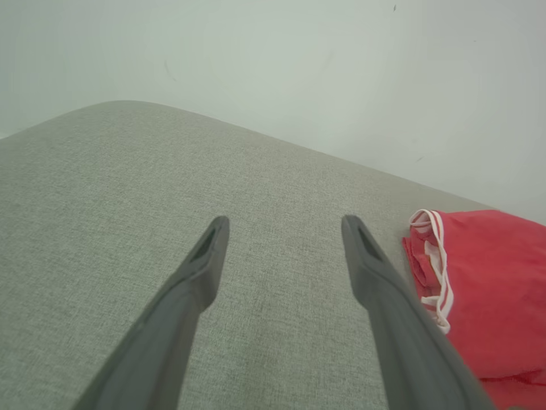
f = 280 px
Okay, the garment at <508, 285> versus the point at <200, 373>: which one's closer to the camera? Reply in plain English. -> The nearer to the camera, of the garment at <508, 285> and the point at <200, 373>, is the point at <200, 373>.
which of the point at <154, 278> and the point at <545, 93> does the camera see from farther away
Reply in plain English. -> As for the point at <154, 278> and the point at <545, 93>, the farther away is the point at <545, 93>.
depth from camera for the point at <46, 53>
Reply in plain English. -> The point at <46, 53> lies at roughly 59.2 cm from the camera.
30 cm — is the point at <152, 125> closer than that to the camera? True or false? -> false
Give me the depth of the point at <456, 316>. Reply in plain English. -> The camera is separated from the point at <456, 316> by 18.6 cm.
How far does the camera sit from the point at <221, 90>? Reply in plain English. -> Looking through the camera, the point at <221, 90> is about 59.2 cm away.
